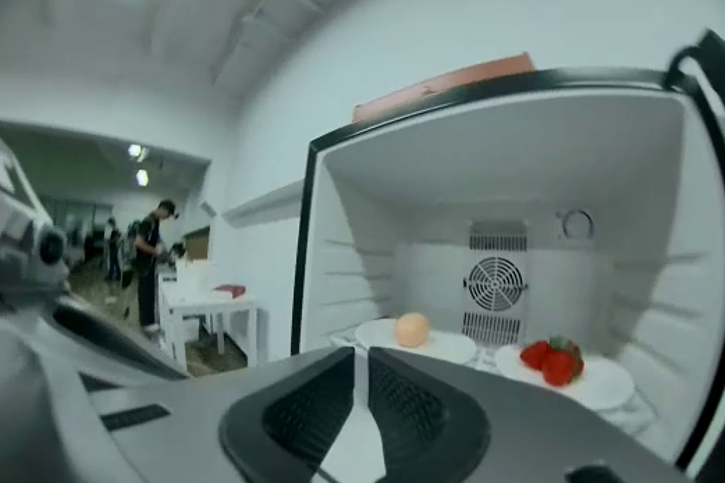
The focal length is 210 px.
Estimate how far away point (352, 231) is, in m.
0.295
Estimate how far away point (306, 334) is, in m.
0.239
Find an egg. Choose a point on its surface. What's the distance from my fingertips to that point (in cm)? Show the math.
Where the fingertips would meet: at (348, 345), depth ~ 10.7 cm
Egg: at (412, 331), depth ~ 23.7 cm
Ahead = object depth - fingertip depth = 23.7 - 10.7 = 13.0 cm
Right of the fingertips ~ 6.8 cm
Down from the fingertips ~ 4.8 cm
Total distance = sqrt(ahead**2 + right**2 + down**2) = sqrt(13.0**2 + 6.8**2 + 4.8**2) = 15.4 cm
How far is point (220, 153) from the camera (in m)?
2.126
